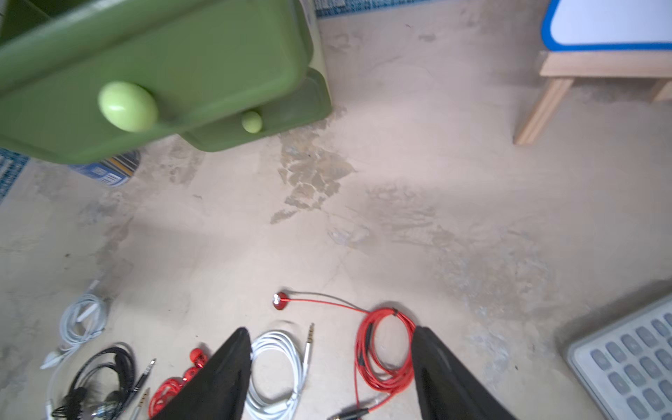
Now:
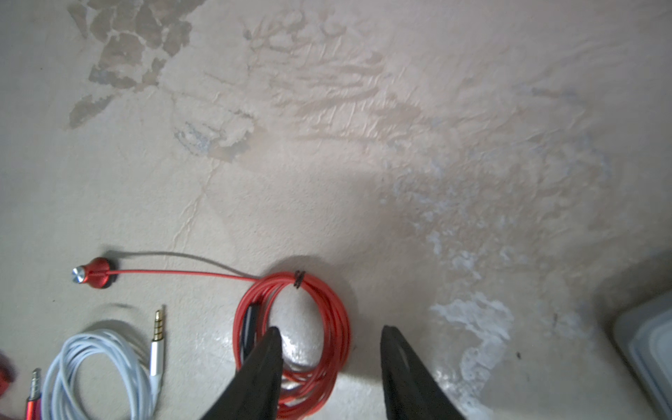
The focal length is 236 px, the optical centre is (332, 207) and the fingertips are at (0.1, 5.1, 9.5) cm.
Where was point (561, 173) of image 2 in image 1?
[526, 271]
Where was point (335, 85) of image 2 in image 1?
[411, 218]
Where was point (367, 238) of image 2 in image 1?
[429, 295]
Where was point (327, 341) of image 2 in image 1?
[409, 350]
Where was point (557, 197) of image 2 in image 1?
[525, 282]
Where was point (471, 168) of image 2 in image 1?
[481, 264]
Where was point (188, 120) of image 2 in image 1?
[335, 227]
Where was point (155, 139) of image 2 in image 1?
[316, 234]
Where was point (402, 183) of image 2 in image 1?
[446, 268]
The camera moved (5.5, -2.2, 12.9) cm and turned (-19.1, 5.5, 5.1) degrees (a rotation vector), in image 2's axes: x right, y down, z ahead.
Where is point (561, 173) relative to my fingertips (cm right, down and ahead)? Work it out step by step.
Same point in image 1: (526, 271)
Lens distortion: small
With the camera's turn undone = (526, 271) rotated by (19.1, -5.5, -5.1) degrees = (488, 174)
Disparity in x = 488 - 561 = -73 px
Pixels from centre = 488 - 332 = 156 px
Depth = (focal length * move right - pixels from centre * move ahead) / disparity = (236 * 5.5 - 156 * 12.9) / (-73) = (1298 - 2012.4) / (-73) = -714.4 / (-73) = 9.8 cm
Right of the camera = (x - centre x) * depth / focal length = (561 - 332) * 9.8 / 236 = 9.5 cm
Down from the camera = (y - centre y) * depth / focal length = (173 - 207) * 9.8 / 236 = -1.4 cm
From the fingertips = (right, down, depth) - fingertips = (9.5, -1.4, 9.8) - (0.1, 5.1, 9.5) = (9.4, -6.5, 0.3) cm
Between the fingers? no
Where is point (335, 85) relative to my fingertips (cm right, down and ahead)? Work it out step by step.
Same point in image 1: (411, 218)
Lens distortion: small
With the camera's turn undone = (411, 218) rotated by (19.1, -5.5, -5.1) degrees = (386, 132)
Disparity in x = 386 - 335 = 51 px
Pixels from centre = 386 - 332 = 54 px
Depth = (focal length * move right - pixels from centre * move ahead) / disparity = (236 * 5.5 - 54 * 12.9) / 51 = (1298 - 696.6) / 51 = 601.4 / 51 = 11.8 cm
Right of the camera ≈ 0.1 cm
Down from the camera ≈ -5.7 cm
From the fingertips = (right, down, depth) - fingertips = (0.1, -5.7, 11.8) - (0.1, 5.1, 9.5) = (0.0, -10.8, 2.3) cm
Between the fingers? no
